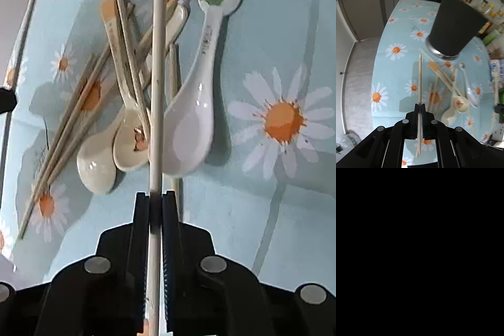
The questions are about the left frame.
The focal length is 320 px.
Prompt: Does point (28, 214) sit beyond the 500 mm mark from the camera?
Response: nope

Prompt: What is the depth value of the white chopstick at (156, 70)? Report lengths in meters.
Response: 0.118 m

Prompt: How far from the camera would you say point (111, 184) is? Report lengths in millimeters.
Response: 231 mm

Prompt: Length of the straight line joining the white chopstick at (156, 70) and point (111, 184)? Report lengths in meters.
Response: 0.129 m

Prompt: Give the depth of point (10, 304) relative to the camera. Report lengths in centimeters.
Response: 6.5 cm

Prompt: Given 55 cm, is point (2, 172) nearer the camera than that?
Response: yep

